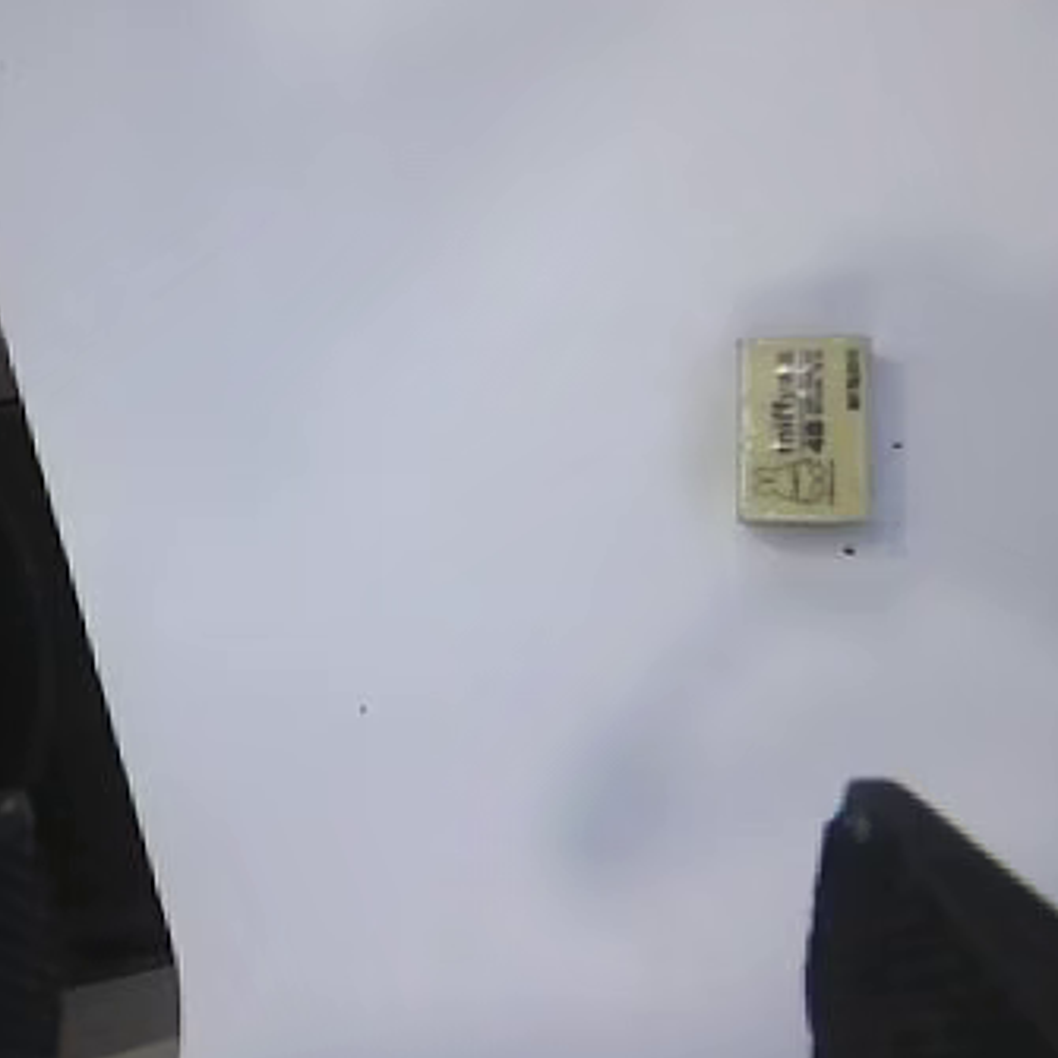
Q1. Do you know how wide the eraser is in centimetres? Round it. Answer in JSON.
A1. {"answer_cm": 2}

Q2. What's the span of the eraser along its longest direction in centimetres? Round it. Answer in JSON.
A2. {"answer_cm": 3}

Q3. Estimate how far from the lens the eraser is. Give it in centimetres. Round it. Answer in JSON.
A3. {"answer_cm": 26}

